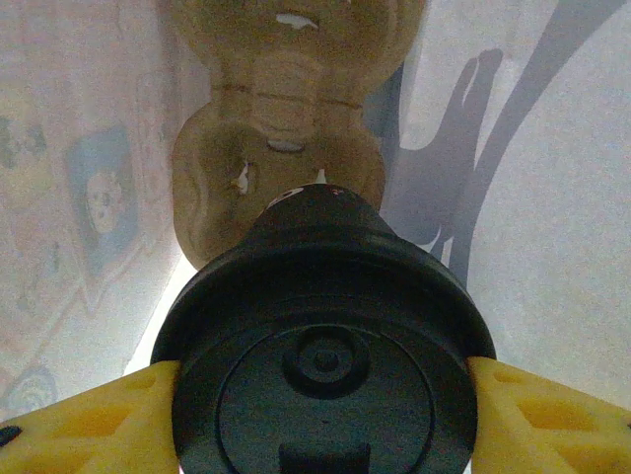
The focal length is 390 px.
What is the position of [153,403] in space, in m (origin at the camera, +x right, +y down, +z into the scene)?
(-0.032, 0.033, 0.075)

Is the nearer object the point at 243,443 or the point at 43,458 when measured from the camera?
the point at 43,458

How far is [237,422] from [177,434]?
0.044 ft

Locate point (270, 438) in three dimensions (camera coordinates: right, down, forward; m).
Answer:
(-0.010, 0.044, 0.084)

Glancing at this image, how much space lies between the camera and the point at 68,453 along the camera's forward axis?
5.7 cm

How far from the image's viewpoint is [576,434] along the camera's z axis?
6.1cm

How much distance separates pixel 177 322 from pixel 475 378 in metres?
0.07

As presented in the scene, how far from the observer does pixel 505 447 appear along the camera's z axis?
7.1 centimetres

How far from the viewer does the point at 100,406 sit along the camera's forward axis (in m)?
0.07

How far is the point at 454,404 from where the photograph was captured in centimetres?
8.0

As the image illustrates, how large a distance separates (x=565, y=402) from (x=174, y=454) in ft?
0.27

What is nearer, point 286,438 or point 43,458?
point 43,458

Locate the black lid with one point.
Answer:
[325, 341]

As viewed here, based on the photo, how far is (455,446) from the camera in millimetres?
84

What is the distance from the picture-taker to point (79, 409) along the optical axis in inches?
2.80

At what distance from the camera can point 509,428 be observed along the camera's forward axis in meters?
0.07

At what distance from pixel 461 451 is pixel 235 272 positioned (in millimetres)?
64

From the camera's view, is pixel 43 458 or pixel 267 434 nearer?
pixel 43 458
